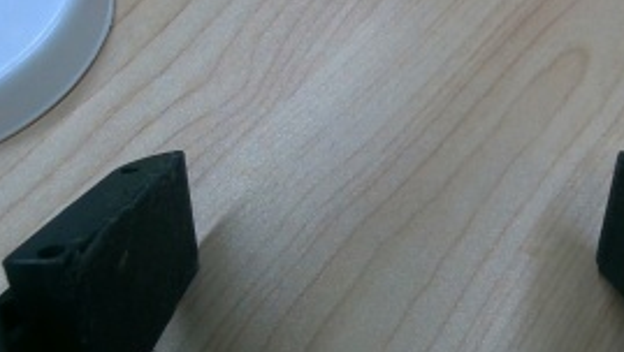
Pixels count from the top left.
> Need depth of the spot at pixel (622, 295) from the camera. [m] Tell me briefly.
Approximately 0.084 m.
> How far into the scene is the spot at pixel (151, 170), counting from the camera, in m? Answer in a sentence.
The spot at pixel (151, 170) sits about 0.079 m away.
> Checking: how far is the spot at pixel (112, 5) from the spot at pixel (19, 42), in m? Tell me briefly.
About 0.026 m.
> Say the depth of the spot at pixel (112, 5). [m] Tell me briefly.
Close to 0.132 m.
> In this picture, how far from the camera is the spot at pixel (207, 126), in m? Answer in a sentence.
It's roughly 0.116 m from the lens.
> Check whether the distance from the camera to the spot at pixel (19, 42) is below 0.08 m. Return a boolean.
False
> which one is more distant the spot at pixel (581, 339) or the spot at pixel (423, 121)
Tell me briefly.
the spot at pixel (423, 121)
